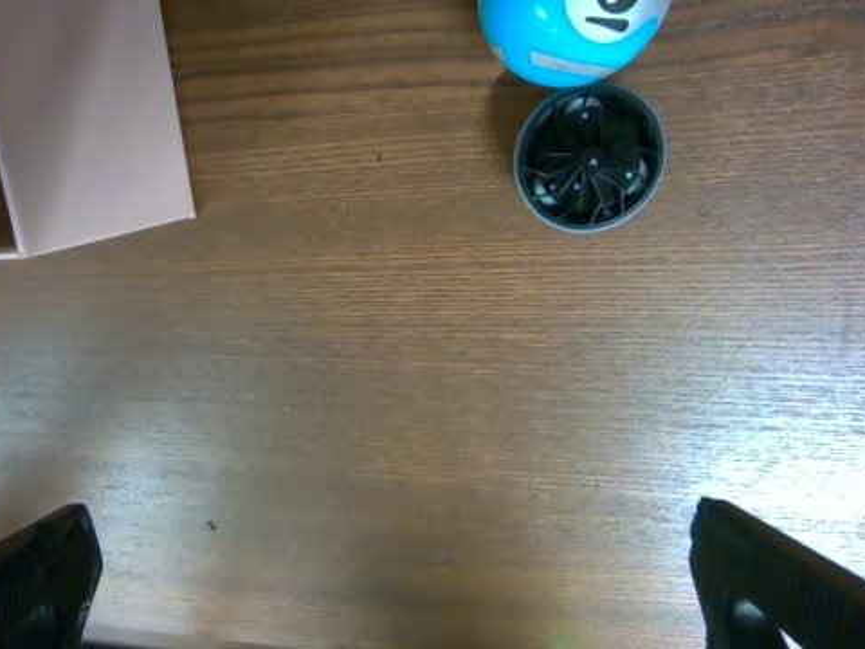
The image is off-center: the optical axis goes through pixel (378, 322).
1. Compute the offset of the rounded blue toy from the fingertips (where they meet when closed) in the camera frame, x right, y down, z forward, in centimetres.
(5.5, -11.9, 8.0)
